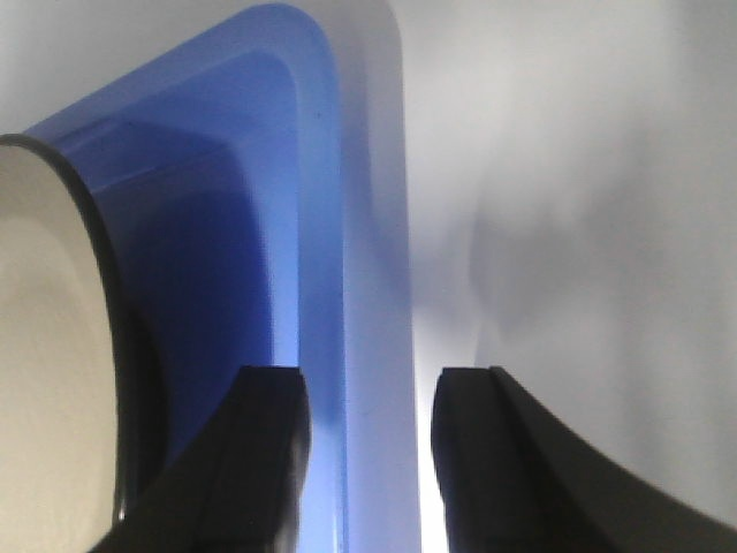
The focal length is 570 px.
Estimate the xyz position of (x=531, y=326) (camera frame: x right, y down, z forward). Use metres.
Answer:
(0.043, 0.018, 0.151)

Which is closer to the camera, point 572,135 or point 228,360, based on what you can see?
point 572,135

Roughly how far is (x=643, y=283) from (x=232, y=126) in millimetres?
149

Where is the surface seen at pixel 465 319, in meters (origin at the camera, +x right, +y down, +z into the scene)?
(0.028, 0.018, 0.162)

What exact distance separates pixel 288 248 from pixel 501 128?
0.280 ft

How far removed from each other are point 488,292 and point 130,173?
166 millimetres

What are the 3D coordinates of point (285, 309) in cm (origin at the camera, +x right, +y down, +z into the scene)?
(-2.9, 1.8, 20.2)

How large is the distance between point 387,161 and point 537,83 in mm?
48

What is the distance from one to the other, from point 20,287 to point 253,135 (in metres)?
0.106

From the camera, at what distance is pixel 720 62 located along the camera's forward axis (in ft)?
0.434

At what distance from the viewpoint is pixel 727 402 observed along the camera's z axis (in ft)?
0.404

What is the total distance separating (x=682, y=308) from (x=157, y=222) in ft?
0.637

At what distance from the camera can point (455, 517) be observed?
85 millimetres

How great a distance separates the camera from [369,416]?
156 mm

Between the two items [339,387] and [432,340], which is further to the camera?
[432,340]

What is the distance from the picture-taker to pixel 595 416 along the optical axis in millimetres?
139

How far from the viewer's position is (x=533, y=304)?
0.152 meters

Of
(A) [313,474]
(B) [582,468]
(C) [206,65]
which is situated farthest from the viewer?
(C) [206,65]

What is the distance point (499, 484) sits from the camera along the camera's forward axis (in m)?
0.080

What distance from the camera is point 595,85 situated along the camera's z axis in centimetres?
14.9

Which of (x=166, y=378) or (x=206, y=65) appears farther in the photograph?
(x=166, y=378)

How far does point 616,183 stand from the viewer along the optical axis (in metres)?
0.143

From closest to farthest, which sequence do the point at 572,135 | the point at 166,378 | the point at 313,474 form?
the point at 313,474 → the point at 572,135 → the point at 166,378
